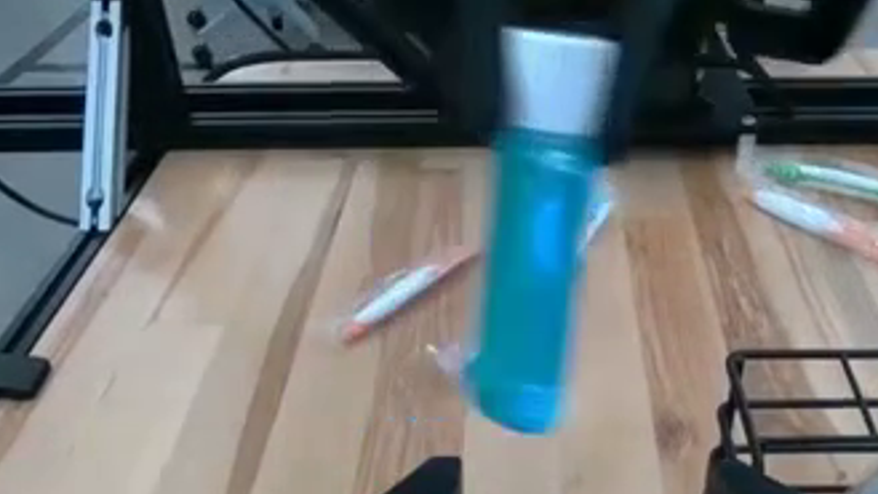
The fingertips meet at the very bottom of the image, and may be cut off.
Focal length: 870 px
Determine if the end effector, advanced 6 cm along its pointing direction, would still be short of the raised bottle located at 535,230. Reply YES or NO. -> YES
